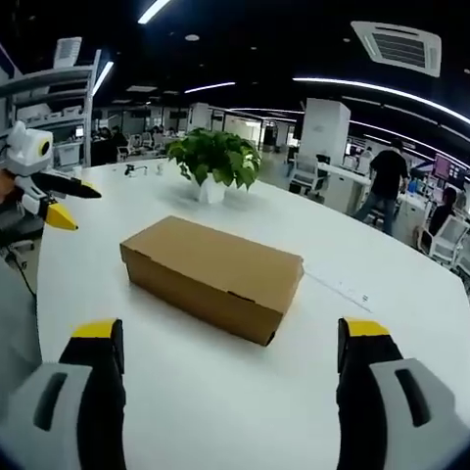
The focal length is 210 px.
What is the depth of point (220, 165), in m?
0.706
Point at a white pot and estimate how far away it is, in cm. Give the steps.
Location: (211, 193)
Opposite edges: (194, 190), (225, 187)
Size in pixels = √((225 - 194)² + (190 - 187)²) = 31 px
Actual size ≈ 12.7 cm
Distance from the camera = focal length · actual size / size in pixels = 210 · 12.7 / 31 = 86.0 cm
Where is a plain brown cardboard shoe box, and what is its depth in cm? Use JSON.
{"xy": [236, 283], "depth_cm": 28.5}
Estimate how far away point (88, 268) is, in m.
0.384
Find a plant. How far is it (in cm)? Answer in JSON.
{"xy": [221, 154], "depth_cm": 69.2}
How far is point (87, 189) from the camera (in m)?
0.272
